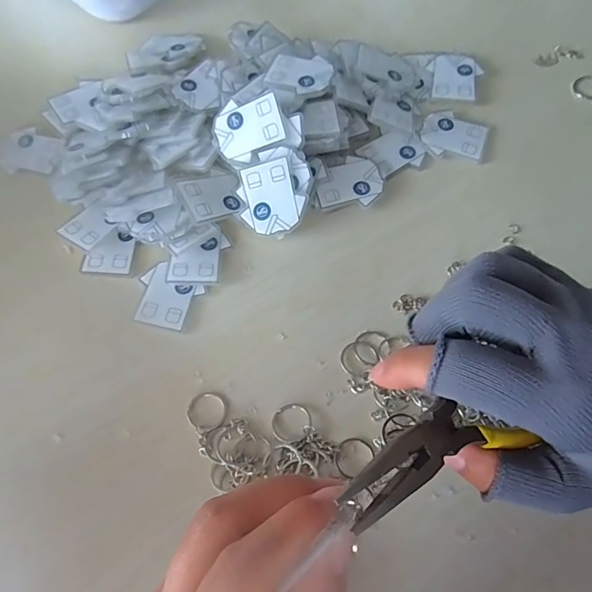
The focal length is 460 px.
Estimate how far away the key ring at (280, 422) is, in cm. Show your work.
Edges: (270, 422), (312, 422)
Physical size ≈ 2.6 cm
Size in pixels = 312 - 270 = 42 px
Depth = focal length * physical size / size in pixels = 460 * 2.6 / 42 = 28.5 cm
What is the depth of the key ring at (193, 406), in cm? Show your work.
Edges: (207, 391), (207, 432)
Physical size ≈ 2.6 cm
Size in pixels = 432 - 391 = 41 px
Depth = focal length * physical size / size in pixels = 460 * 2.6 / 41 = 29.2 cm
